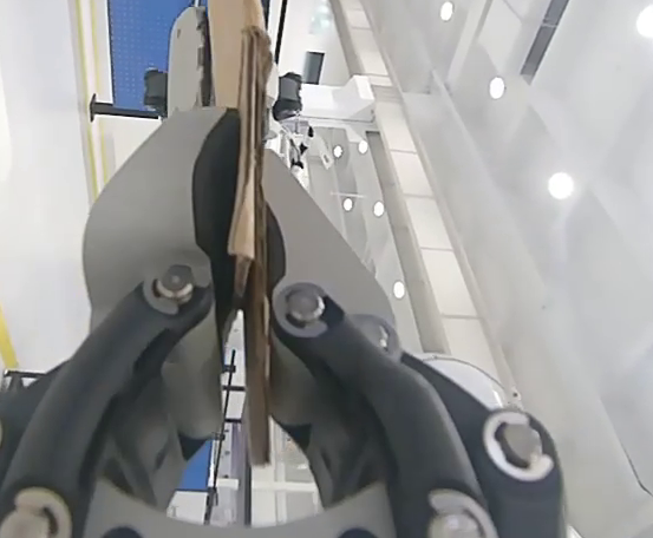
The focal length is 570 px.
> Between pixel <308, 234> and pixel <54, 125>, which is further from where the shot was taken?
pixel <54, 125>
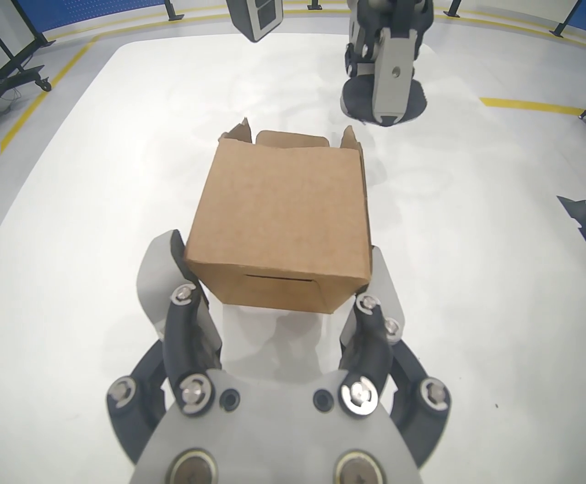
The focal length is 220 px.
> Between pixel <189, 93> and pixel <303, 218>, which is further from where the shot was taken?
pixel <189, 93>
